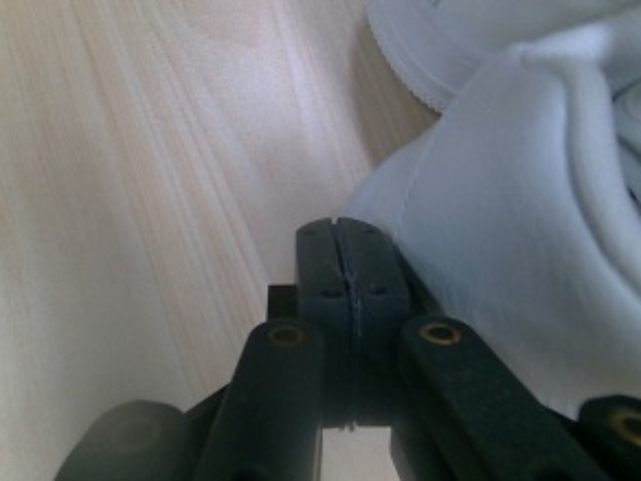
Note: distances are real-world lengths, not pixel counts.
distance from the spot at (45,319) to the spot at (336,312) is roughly 125 mm
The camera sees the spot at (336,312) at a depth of 81 mm.
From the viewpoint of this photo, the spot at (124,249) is 166 mm away.
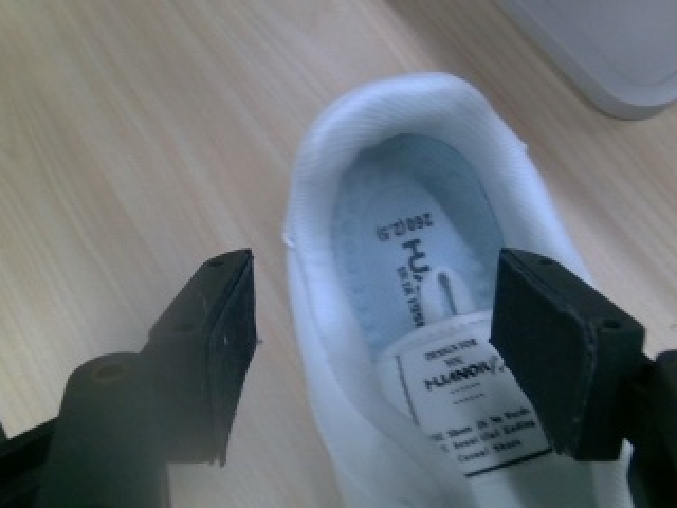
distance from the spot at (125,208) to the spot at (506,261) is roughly 204 mm
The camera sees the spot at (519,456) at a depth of 132 mm.
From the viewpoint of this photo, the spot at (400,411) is 139 mm away.
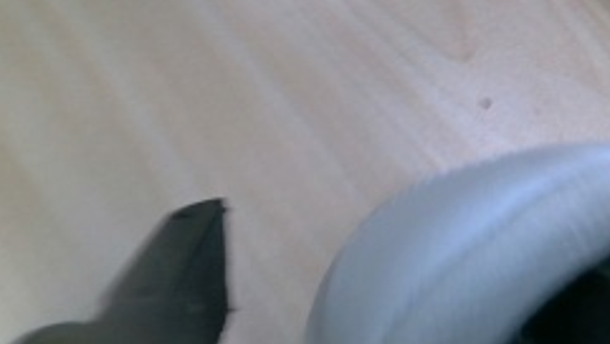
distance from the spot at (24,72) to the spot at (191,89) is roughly 62 mm
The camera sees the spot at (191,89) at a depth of 179 mm.
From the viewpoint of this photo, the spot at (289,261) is 163 mm away.
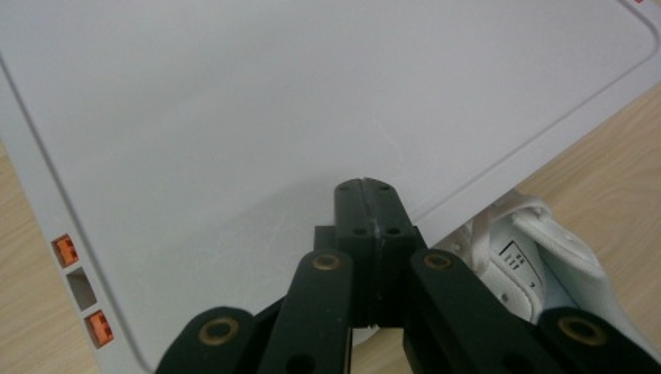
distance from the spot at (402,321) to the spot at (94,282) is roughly 92 mm
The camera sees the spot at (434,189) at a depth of 118 mm.
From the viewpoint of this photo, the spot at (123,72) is 128 mm away.
